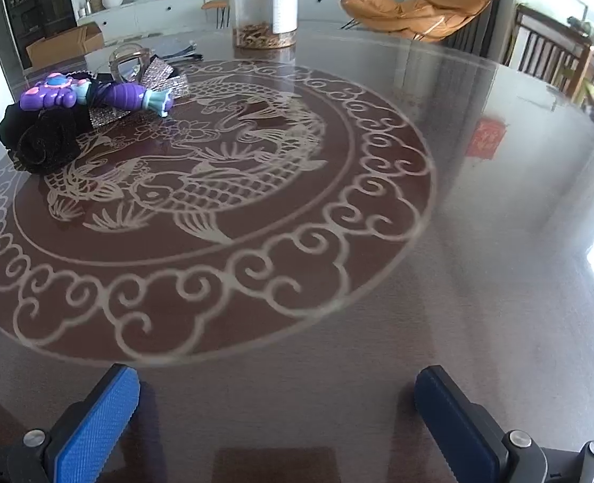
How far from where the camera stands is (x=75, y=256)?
14.4 centimetres

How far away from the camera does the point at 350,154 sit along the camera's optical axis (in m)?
0.207

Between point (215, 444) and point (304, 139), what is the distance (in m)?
0.187

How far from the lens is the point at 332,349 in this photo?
12.2 cm

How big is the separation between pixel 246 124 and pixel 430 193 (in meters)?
0.135

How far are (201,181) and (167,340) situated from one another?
0.097m

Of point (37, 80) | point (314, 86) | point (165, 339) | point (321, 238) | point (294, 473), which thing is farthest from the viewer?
point (37, 80)

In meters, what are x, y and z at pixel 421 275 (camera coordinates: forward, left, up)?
(0.147, -0.059, -0.015)

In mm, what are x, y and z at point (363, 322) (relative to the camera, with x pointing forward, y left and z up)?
(130, -28, -33)

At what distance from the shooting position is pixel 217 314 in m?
0.129

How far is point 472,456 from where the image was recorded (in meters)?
0.064

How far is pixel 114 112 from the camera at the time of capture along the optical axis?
22.0cm

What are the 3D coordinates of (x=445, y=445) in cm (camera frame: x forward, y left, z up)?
(8.0, -4.8, -6.2)

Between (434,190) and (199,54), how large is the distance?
334mm

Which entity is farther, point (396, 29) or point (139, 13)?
point (139, 13)

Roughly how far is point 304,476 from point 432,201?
0.521ft

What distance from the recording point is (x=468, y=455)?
6.6 centimetres

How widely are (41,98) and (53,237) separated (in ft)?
0.402

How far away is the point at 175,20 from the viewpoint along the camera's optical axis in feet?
7.229

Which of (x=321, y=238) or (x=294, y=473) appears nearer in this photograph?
(x=294, y=473)

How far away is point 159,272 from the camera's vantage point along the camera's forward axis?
5.53 inches

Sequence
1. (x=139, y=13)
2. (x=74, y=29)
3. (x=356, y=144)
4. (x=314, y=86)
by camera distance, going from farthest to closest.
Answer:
(x=139, y=13) → (x=74, y=29) → (x=314, y=86) → (x=356, y=144)

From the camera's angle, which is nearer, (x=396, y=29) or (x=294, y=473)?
(x=294, y=473)
